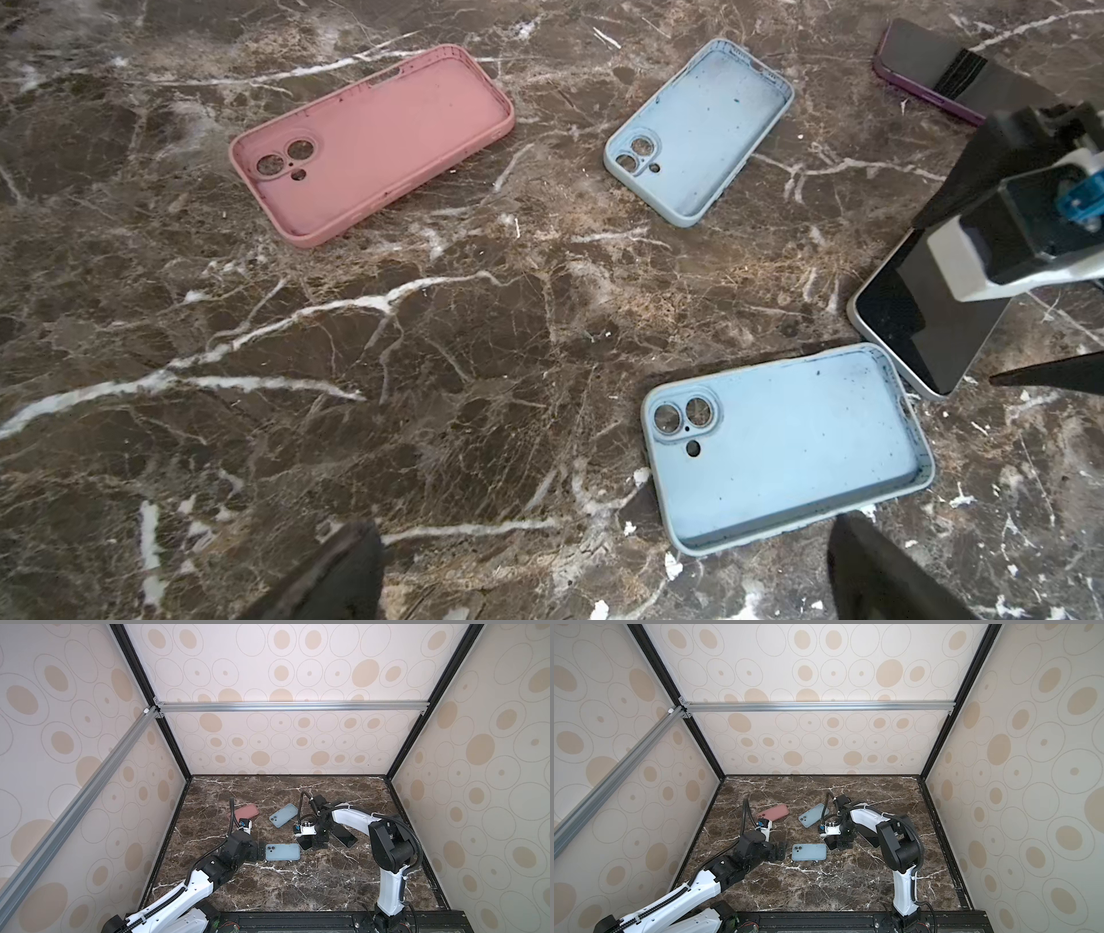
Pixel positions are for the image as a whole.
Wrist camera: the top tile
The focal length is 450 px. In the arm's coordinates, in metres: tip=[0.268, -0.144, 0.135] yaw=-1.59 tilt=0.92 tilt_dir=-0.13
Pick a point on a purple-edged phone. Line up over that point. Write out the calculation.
Purple-edged phone: at (944, 77)
Going straight down, the gripper lands at: (561, 536)
Offset right in the image ≈ 0.292 m
Offset up in the image ≈ 0.301 m
Image right, in the arm's axes = (cos(yaw), sin(yaw)) = (cos(-1.59), sin(-1.59)) = (-0.019, -1.000)
Image up, in the arm's axes = (-sin(yaw), cos(yaw)) = (1.000, -0.019)
Move = offset right × image right + offset up × image up = 0.292 × (-0.019, -1.000) + 0.301 × (1.000, -0.019) = (0.295, -0.298) m
New position = tip + move = (0.268, -0.144) + (0.295, -0.298) = (0.563, -0.442) m
Distance to move = √(0.295² + (-0.298)²) = 0.419 m
Lined up before moving (within 0.02 m)? 0.419 ≥ 0.02, so no
